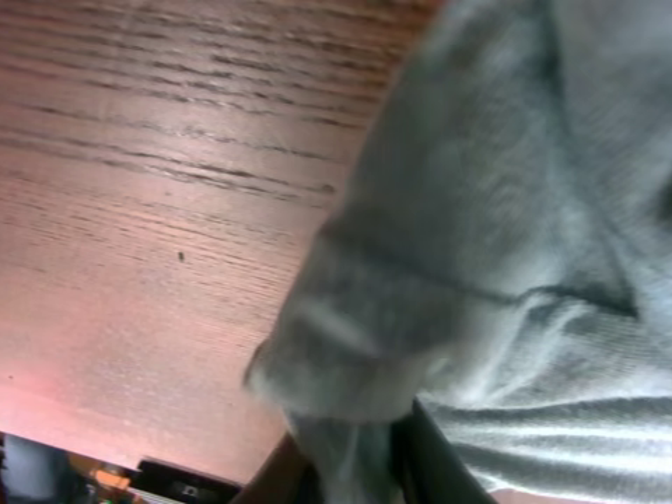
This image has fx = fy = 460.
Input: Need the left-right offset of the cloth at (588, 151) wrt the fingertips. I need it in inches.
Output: right 1.3in
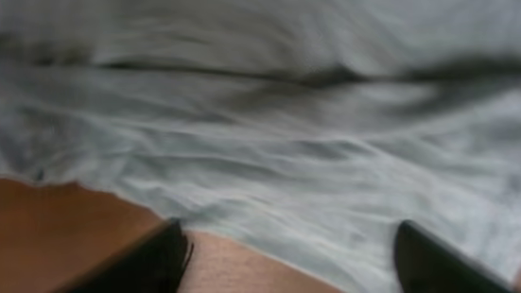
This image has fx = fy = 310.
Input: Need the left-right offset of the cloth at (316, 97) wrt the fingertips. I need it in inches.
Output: right 0.6in
